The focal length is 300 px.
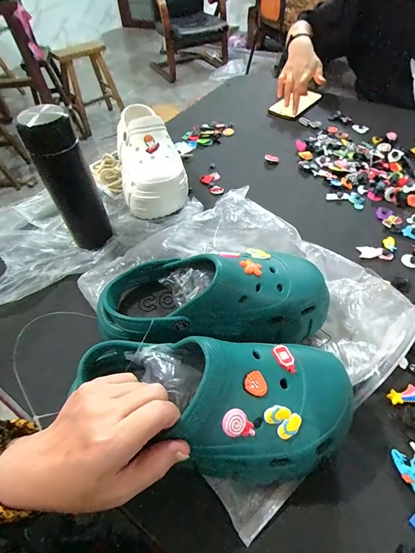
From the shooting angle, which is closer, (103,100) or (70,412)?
(70,412)

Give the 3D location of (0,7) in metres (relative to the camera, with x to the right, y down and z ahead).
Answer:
(-0.774, -1.007, 1.126)

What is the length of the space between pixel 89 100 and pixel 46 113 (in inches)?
82.72

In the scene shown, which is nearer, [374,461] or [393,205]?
[374,461]

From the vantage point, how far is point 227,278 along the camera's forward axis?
11.58 inches

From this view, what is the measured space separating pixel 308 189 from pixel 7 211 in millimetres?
525

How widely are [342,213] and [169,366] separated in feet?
1.395

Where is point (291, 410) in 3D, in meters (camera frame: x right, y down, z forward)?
(0.070, 0.112, 0.250)

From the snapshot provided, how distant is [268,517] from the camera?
27.4cm

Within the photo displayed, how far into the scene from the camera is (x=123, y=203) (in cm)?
53.9

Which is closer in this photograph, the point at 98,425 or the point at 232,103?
the point at 98,425

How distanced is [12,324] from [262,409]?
38.7 cm

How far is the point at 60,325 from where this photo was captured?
484mm

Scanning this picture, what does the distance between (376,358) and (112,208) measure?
45.8 centimetres

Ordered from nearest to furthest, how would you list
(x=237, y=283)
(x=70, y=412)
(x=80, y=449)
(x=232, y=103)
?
(x=80, y=449)
(x=70, y=412)
(x=237, y=283)
(x=232, y=103)

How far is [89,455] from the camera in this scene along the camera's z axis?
0.642ft

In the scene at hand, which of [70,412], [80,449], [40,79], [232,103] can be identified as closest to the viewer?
[80,449]

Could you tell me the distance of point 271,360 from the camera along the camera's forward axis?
26.8 cm

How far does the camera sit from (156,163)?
49.3 centimetres

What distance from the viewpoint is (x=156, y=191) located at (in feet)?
1.610

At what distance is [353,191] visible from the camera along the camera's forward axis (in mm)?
554

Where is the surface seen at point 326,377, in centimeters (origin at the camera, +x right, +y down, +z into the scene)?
(10.7, 9.1, 27.1)

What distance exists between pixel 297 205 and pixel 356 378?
1.056ft
